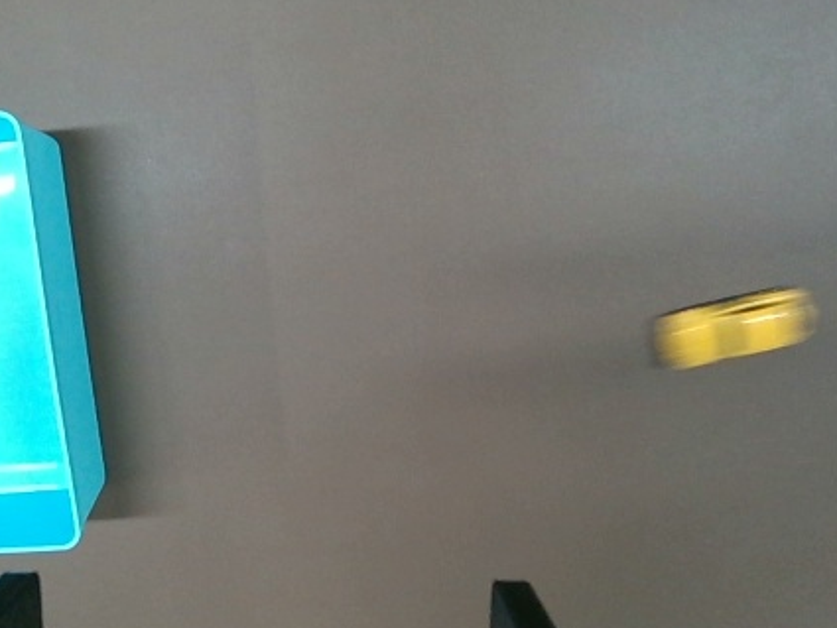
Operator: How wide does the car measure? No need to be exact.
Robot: From the image, the width of the car is estimated at 5 cm.
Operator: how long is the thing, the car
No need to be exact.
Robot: Tip to tip, the car measures about 13 cm.
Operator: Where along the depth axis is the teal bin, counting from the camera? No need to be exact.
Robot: The teal bin has a depth from the camera of 61 cm.
